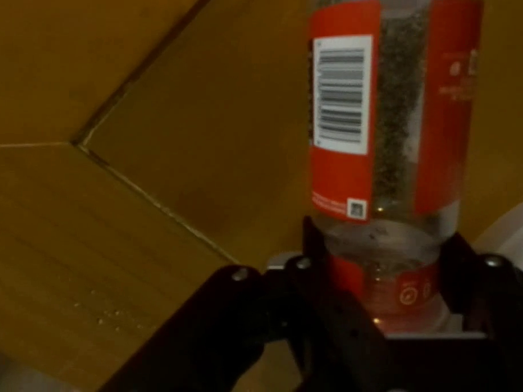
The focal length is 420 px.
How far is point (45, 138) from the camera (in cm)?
14.4
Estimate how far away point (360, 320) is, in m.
0.09
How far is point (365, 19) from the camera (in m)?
0.11
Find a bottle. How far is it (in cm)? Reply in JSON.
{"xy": [394, 28], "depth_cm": 11.0}
